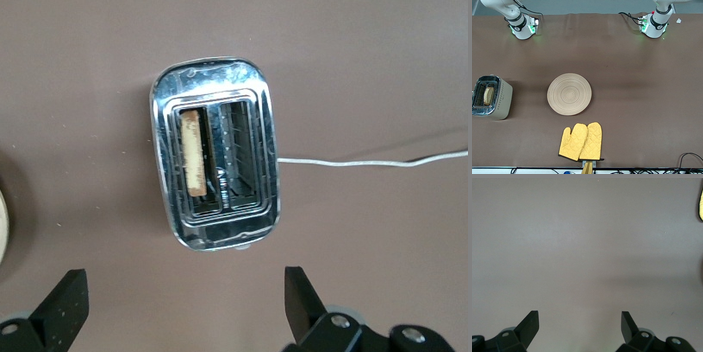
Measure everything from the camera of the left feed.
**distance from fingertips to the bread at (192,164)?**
10.5 in

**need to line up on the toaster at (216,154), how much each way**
right 0.9 in and up 1.0 in

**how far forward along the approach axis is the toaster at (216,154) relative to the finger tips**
10.5 in

